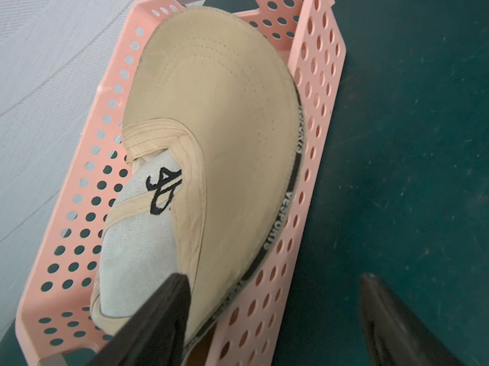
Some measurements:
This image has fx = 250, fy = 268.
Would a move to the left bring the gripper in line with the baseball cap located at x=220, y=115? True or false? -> true
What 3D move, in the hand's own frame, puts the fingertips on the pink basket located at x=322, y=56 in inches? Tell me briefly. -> Estimate: 1.2 inches right, 2.5 inches up and 4.2 inches forward.
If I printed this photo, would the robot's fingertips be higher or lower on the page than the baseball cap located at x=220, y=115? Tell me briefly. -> In the photo, the robot's fingertips appear lower than the baseball cap located at x=220, y=115.
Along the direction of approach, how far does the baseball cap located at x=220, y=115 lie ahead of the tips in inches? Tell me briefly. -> Around 2.9 inches forward.
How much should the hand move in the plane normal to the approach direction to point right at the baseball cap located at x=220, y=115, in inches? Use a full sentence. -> It's 1.2 inches left and 1.5 inches up in the gripper's frame.
